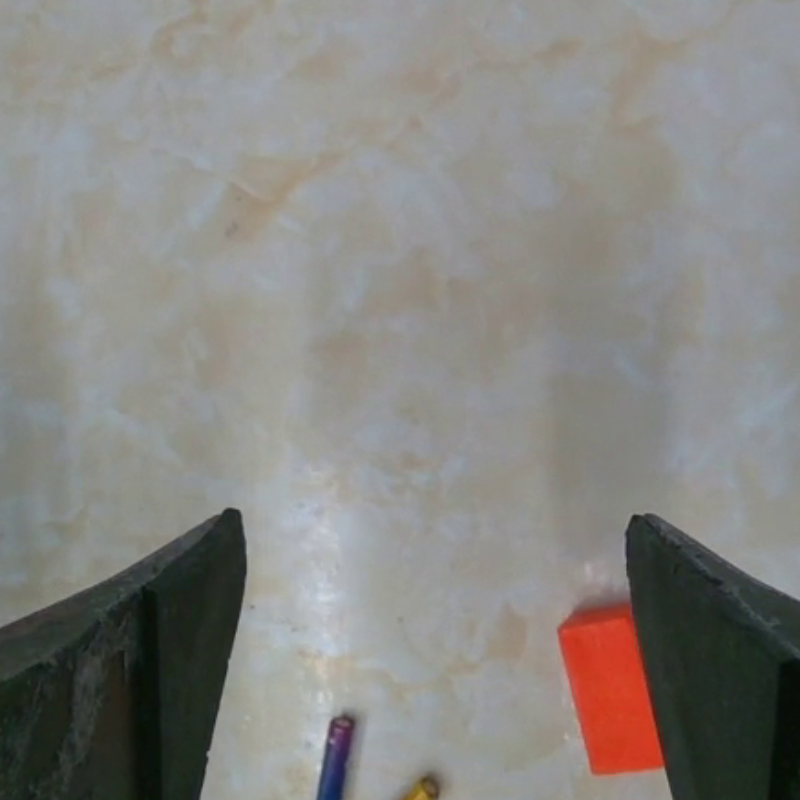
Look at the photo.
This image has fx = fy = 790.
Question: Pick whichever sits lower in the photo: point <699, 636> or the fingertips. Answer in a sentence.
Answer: In the photo, point <699, 636> appears lower than the fingertips.

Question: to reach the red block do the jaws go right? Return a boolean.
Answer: True

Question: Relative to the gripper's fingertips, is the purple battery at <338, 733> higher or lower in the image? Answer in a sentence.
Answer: In the image, the purple battery at <338, 733> appears lower than the gripper's fingertips.

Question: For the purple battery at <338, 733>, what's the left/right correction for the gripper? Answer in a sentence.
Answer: The lateral move that lines the hand up with the purple battery at <338, 733> is 0.042 m left.

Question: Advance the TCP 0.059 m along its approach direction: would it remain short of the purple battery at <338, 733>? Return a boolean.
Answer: False

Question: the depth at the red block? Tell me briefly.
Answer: The depth at the red block is 0.261 m.

